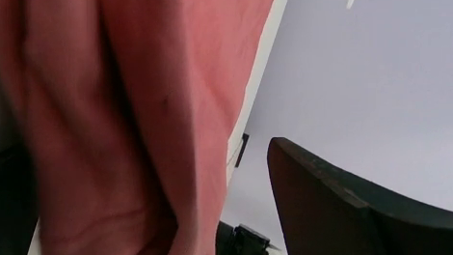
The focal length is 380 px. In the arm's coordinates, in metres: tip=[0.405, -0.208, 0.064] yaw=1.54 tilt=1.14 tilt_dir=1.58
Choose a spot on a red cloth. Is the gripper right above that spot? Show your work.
Red cloth: pixel (147, 55)
Where the gripper would land: (77, 111)
Offset right in the picture ≈ -0.006 m, after correcting for the viewing angle (in raw pixels, the point is right of the landing spot)
Offset up in the picture ≈ 0.051 m
Picture right, in the arm's axes = (cos(yaw), sin(yaw)) = (cos(1.54), sin(1.54)) = (0.031, 1.000)
Picture up, in the arm's axes = (-sin(yaw), cos(yaw)) = (-1.000, 0.031)
Move = offset right · picture right + offset up · picture up = -0.006 · (0.031, 1.000) + 0.051 · (-1.000, 0.031) = (-0.051, -0.004) m
New position = tip + move = (0.405, -0.208) + (-0.051, -0.004) = (0.354, -0.212) m
Length of the move = √((-0.051)² + (-0.004)²) = 0.051 m
Lined up (within 0.02 m)? 0.051 ≥ 0.02, so no
